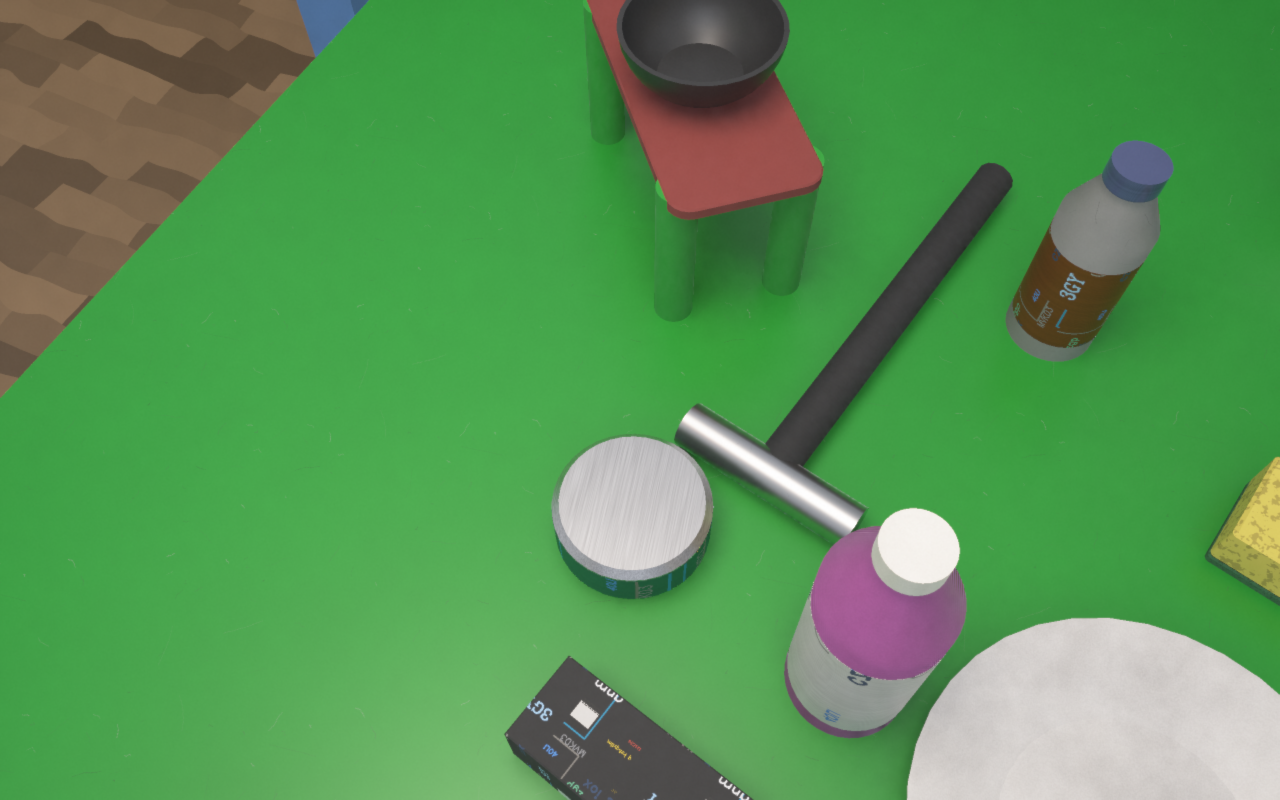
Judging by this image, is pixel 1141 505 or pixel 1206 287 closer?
pixel 1141 505

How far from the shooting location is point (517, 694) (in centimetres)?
52.9

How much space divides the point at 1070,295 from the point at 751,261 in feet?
0.634

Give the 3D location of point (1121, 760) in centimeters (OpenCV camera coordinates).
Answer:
(23.4, 17.5, 50.7)

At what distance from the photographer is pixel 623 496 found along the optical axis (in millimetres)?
548

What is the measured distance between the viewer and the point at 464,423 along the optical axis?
2.005ft

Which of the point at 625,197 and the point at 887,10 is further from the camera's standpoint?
the point at 887,10

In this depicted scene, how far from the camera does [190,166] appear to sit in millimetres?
1895

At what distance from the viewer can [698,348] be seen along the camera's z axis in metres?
0.638

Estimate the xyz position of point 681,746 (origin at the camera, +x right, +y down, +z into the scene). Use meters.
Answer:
(0.019, 0.158, 0.476)

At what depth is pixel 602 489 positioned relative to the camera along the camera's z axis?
1.804 feet

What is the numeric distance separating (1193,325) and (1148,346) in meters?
0.035

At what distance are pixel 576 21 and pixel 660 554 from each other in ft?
1.485

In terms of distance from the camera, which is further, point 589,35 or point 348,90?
point 348,90

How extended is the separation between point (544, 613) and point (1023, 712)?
0.805 ft

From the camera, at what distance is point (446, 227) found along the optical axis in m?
0.688

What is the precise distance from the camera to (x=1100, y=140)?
726 millimetres
